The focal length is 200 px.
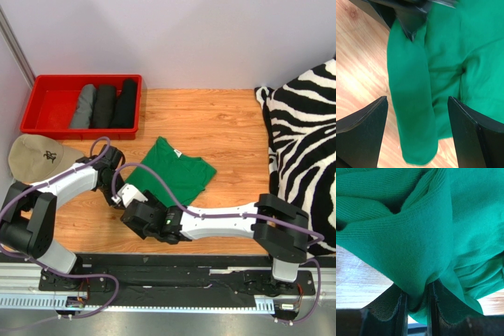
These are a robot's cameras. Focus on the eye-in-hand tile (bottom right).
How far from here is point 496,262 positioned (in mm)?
191

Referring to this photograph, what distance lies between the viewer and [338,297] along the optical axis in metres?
0.180

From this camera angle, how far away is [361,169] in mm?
93

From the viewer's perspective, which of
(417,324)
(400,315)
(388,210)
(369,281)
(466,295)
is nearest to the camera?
(400,315)

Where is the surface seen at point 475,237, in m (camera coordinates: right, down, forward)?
(0.045, -0.012, 0.158)

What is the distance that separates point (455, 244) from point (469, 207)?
0.036 m

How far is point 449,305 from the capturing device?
8.1cm

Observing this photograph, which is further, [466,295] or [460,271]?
[466,295]

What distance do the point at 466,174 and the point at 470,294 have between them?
0.147 metres

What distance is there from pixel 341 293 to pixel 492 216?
144 mm

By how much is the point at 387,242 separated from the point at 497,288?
0.179m

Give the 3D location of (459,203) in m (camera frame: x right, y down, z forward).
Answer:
(0.026, -0.033, 0.131)

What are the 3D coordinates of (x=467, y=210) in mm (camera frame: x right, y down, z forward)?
(33, -29, 135)

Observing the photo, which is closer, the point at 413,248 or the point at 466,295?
the point at 413,248

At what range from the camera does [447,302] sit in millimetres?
83

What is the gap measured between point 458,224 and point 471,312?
0.263 ft

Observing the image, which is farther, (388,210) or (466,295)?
(466,295)

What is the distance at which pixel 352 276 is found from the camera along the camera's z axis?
162 mm

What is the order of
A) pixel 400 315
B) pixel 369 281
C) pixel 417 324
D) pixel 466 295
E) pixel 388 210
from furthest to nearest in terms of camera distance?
pixel 417 324 > pixel 466 295 > pixel 369 281 > pixel 388 210 > pixel 400 315

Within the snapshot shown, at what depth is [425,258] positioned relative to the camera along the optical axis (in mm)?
101

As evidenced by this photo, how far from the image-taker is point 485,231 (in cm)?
15.4

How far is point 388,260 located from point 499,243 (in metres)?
0.111

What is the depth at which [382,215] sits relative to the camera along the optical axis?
8.8 cm
